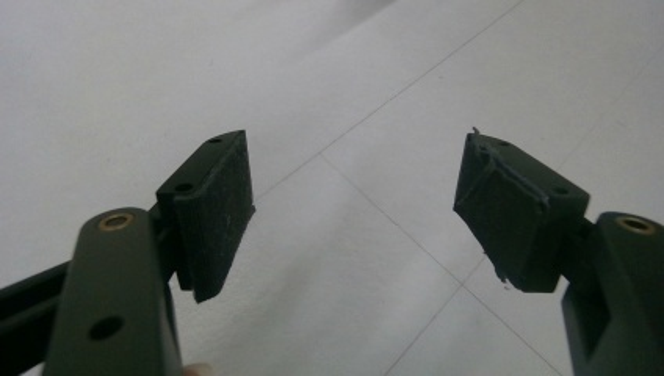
lens-to-point column 75, row 33 distance: 21.5 centimetres
point column 472, row 243 or point column 276, row 138 in front: point column 472, row 243
point column 127, row 135 camera depth: 17.7 centimetres
distance camera to point column 384, row 57: 21.3 centimetres
point column 127, row 135 ↔ point column 276, row 138 distance: 7.8 centimetres
nearer the camera, point column 94, row 162 or point column 439, row 39: point column 94, row 162
